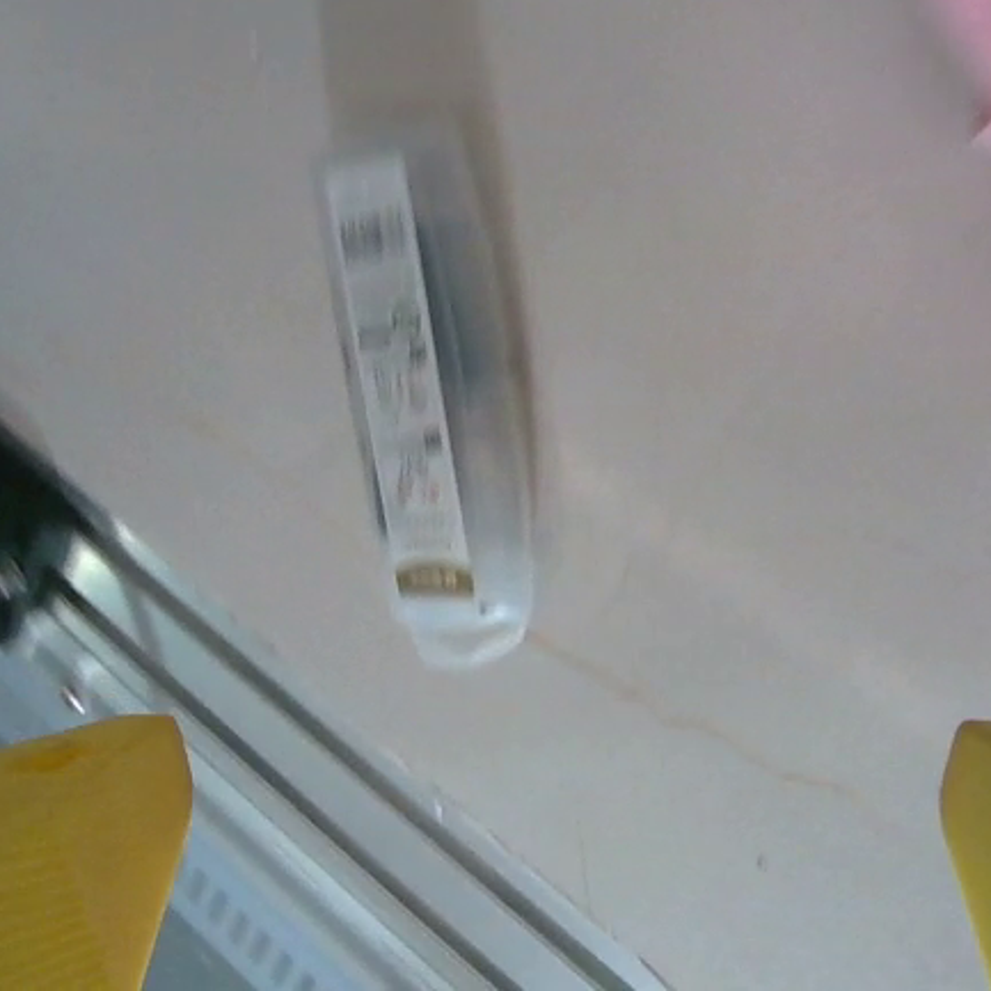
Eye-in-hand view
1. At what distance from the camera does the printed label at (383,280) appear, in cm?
22.4
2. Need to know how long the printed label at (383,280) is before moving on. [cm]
11.2
